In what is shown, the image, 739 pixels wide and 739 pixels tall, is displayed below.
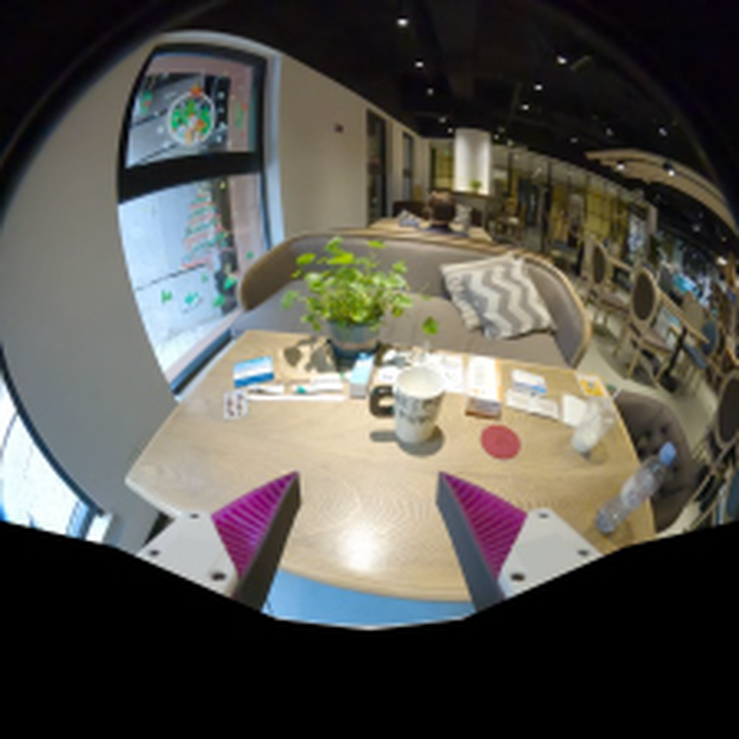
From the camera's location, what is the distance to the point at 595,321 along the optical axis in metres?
2.565

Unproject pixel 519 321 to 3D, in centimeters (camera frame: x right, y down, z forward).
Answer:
(72.2, -22.5, 126.2)

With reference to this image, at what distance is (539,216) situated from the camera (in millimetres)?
4669

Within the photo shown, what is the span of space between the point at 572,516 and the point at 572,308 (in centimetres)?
113.8

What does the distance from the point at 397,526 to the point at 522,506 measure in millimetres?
228

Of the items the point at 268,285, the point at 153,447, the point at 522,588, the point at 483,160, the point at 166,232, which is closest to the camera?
the point at 522,588

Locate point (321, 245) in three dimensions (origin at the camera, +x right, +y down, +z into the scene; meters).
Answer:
(-0.304, -0.747, 1.638)

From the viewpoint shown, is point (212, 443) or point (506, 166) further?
point (506, 166)

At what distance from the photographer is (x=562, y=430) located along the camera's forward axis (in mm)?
550

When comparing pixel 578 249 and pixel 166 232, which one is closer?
pixel 166 232

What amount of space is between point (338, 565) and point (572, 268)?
626.5cm

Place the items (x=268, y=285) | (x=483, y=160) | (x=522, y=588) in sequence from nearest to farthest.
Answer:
(x=522, y=588)
(x=268, y=285)
(x=483, y=160)

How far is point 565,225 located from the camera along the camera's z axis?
4512 mm

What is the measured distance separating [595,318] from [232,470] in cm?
350.3

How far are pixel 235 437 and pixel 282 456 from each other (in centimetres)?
12.0

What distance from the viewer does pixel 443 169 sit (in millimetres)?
5164

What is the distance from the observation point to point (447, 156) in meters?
4.942

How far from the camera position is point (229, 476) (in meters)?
0.466

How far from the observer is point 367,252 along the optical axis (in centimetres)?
161.1

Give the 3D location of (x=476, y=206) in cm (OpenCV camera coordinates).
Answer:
(178.2, -273.6, 408.3)

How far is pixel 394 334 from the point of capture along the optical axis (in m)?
1.280

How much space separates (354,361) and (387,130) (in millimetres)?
4500

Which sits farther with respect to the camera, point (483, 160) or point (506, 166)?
point (506, 166)
